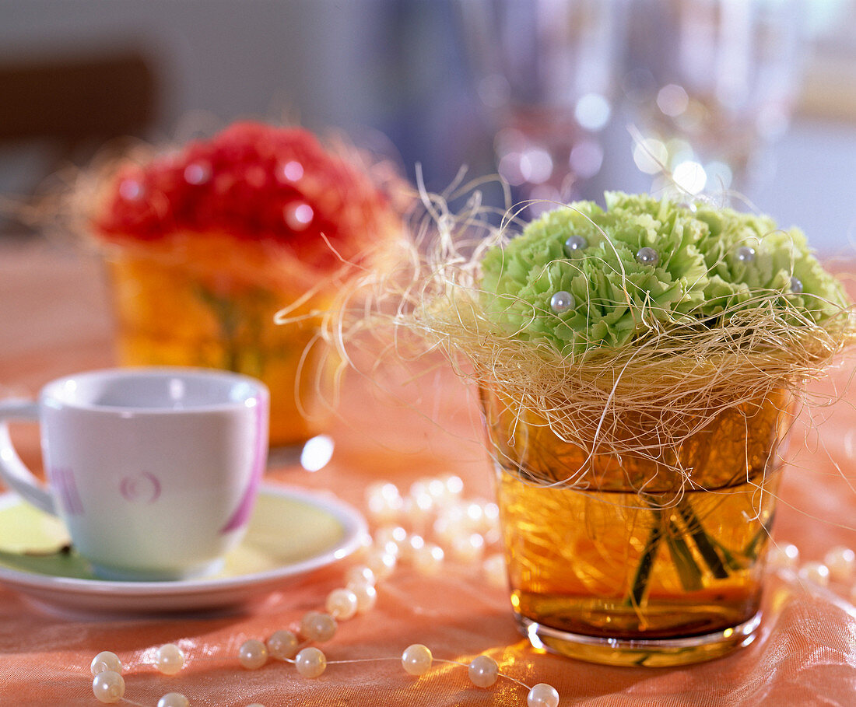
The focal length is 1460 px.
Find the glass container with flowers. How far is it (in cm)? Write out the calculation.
Pixel: (633, 411)
Edges: (623, 196), (650, 665)
Apparent size = sqrt((650 - 623)^2 + (665 - 196)^2) = 470 px
True size: about 12.0 cm
Depth = focal length * true size / apparent size = 1460 * 12.0 / 470 = 37.3 cm
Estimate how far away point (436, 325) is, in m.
0.389
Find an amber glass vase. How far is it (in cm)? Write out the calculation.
Pixel: (639, 534)
Edges: (505, 542), (770, 529)
Apparent size = sqrt((770 - 505)^2 + (542 - 529)^2) = 265 px
True size: about 6.8 cm
Depth = focal length * true size / apparent size = 1460 * 6.8 / 265 = 37.5 cm
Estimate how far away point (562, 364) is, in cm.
36.1
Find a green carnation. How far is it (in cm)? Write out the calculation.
Pixel: (645, 288)
Edges: (481, 282), (830, 274)
Apparent size = sqrt((830 - 481)^2 + (282 - 274)^2) = 349 px
True size: about 8.8 cm
Depth = focal length * true size / apparent size = 1460 * 8.8 / 349 = 36.8 cm
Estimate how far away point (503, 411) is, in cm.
37.8
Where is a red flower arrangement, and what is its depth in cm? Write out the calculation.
Pixel: (240, 255)
Edges: (104, 253), (387, 255)
Apparent size = sqrt((387 - 104)^2 + (255 - 253)^2) = 283 px
True size: about 10.9 cm
Depth = focal length * true size / apparent size = 1460 * 10.9 / 283 = 56.2 cm
